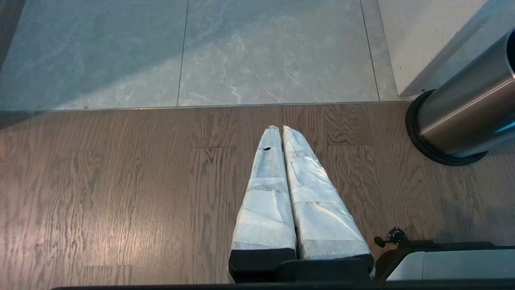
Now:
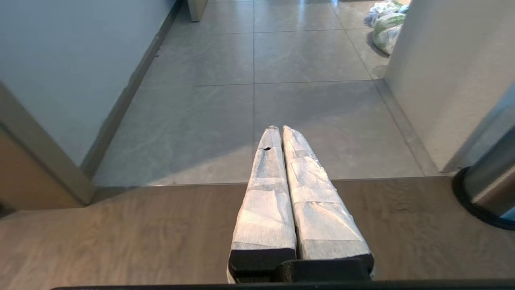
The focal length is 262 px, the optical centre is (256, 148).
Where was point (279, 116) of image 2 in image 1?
[218, 14]
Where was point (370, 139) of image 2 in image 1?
[327, 49]
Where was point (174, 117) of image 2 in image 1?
[87, 16]
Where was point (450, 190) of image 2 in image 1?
[402, 119]
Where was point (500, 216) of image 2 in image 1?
[443, 152]
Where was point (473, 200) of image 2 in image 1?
[420, 133]
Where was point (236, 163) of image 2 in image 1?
[159, 82]
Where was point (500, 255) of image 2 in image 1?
[429, 192]
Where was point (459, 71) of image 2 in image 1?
out of view
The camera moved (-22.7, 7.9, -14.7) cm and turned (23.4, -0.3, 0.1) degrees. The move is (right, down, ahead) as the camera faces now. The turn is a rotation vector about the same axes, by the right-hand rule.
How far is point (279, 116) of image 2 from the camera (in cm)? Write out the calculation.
Match in image 1: (218, 14)
Lens distortion: small
Corrected for the turn = (218, 14) rotated by (-23.4, 0.3, -0.1) degrees = (223, 131)
Shift in x = 223 - 279 = -56 px
Pixels from centre = 223 - 256 = -33 px
Depth = (focal length * move right - pixels from centre * move ahead) / shift = (262 * (-22.7) - (-33) * (-14.7)) / (-56) = (-5947.4 - 485.1) / (-56) = -6432.5 / (-56) = 114.9 cm
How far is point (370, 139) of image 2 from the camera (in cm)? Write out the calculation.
Match in image 1: (327, 49)
Lens distortion: small
Corrected for the turn = (327, 49) rotated by (-23.4, 0.3, -0.1) degrees = (324, 160)
Shift in x = 324 - 370 = -46 px
Pixels from centre = 324 - 256 = 68 px
Depth = (focal length * move right - pixels from centre * move ahead) / shift = (262 * (-22.7) - 68 * (-14.7)) / (-46) = (-5947.4 - (-999.6)) / (-46) = -4947.8 / (-46) = 107.6 cm
